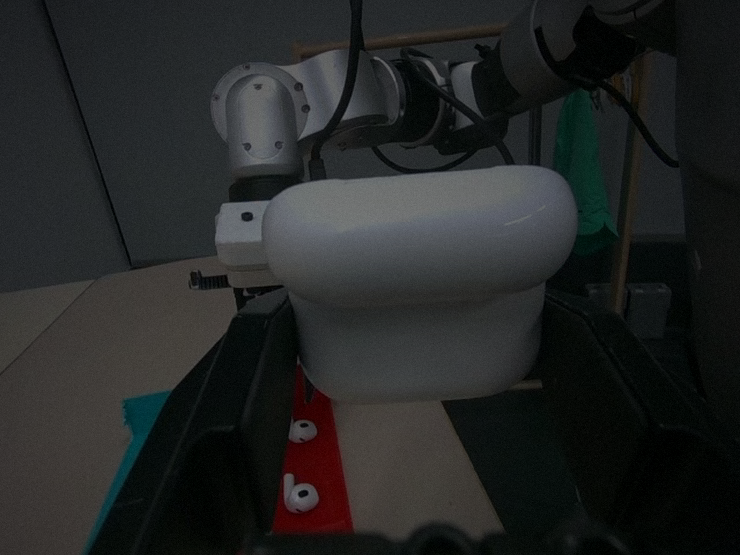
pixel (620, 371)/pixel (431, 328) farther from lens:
Pixel (431, 328).
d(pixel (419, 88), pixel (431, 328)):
12.0 inches.
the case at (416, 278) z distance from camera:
2.9 inches.
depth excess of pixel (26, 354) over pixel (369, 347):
14.5 inches.
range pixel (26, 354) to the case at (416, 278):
20.8 inches.
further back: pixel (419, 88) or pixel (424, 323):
Pixel (419, 88).
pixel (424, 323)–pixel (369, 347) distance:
0.5 inches.
